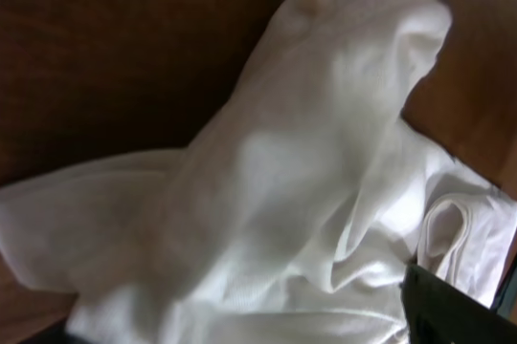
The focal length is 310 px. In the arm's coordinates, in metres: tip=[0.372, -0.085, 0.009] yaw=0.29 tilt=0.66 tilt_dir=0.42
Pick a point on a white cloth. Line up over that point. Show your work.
White cloth: at (290, 280)
Spot straight below the gripper: (275, 279)
Offset right in the image ≈ 0.008 m
Offset up in the image ≈ -0.004 m
Image right, in the arm's axes = (cos(yaw), sin(yaw)) = (cos(0.29), sin(0.29)) = (0.958, 0.286)
Image up, in the arm's axes = (-sin(yaw), cos(yaw)) = (-0.286, 0.958)
Move = offset right × image right + offset up × image up = 0.008 × (0.958, 0.286) + (-0.004) × (-0.286, 0.958) = (0.009, -0.002) m
Goal = tip + move = (0.372, -0.085) + (0.009, -0.002) = (0.381, -0.087) m
Length of the move = √(0.009² + (-0.002)²) = 0.009 m
Already lined up (within 0.02 m)? 0.009 < 0.02, so yes
